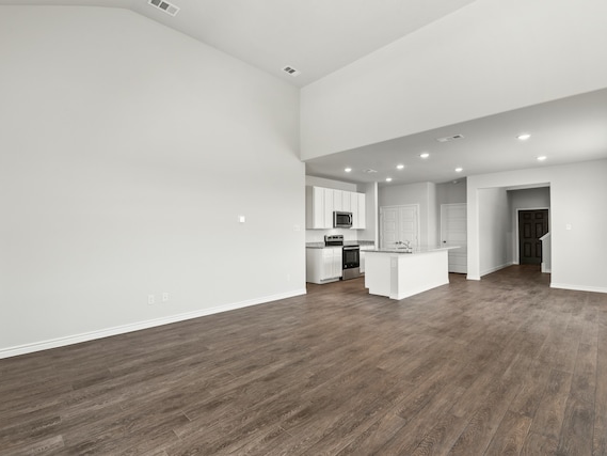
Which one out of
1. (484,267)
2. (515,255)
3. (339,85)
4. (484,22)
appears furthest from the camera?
(515,255)

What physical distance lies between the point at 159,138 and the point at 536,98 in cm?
461

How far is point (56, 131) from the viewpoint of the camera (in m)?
3.46

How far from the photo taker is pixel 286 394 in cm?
242

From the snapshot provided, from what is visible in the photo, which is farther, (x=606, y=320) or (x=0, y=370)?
(x=606, y=320)

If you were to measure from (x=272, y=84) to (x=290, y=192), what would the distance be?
201cm

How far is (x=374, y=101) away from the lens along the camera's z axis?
4.88m

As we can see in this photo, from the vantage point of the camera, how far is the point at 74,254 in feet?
11.7

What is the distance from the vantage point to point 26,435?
1963mm

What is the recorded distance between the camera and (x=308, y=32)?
172 inches

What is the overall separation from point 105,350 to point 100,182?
196cm

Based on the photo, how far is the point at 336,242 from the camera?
8352 millimetres

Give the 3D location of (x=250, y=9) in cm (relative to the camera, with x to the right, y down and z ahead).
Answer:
(-68, -277, 392)

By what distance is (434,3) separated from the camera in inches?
151

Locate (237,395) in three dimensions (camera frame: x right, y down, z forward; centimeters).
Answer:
(-52, 131, 241)

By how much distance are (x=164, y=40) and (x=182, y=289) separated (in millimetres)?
3530

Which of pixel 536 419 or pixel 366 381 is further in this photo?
pixel 366 381

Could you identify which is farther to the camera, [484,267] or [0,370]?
[484,267]

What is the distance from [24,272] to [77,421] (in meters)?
2.02

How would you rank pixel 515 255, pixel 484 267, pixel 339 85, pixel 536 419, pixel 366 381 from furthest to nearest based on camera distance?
pixel 515 255
pixel 484 267
pixel 339 85
pixel 366 381
pixel 536 419

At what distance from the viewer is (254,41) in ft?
15.2

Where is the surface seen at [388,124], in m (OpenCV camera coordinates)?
(1.29, -1.57, 4.70)

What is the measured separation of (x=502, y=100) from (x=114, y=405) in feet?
15.9
